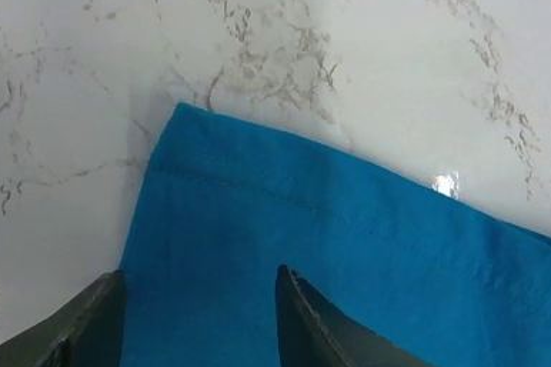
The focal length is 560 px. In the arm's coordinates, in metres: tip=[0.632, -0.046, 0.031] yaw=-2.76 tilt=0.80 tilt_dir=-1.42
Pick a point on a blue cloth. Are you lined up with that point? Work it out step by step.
Blue cloth: pixel (498, 303)
Spot straight below the gripper: (190, 276)
Error right in the picture ≈ 0.102 m
Error up in the picture ≈ -0.014 m
Picture right, in the arm's axes = (cos(yaw), sin(yaw)) = (cos(-2.76), sin(-2.76)) = (-0.928, -0.372)
Picture up, in the arm's axes = (-sin(yaw), cos(yaw)) = (0.372, -0.928)
Move = error right × picture right + error up × picture up = 0.102 × (-0.928, -0.372) + (-0.014) × (0.372, -0.928) = (-0.100, -0.025) m
New position = tip + move = (0.632, -0.046) + (-0.100, -0.025) = (0.532, -0.071) m
Length of the move = √((-0.100)² + (-0.025)²) = 0.103 m
Lined up (within 0.02 m)? 0.103 ≥ 0.02, so no
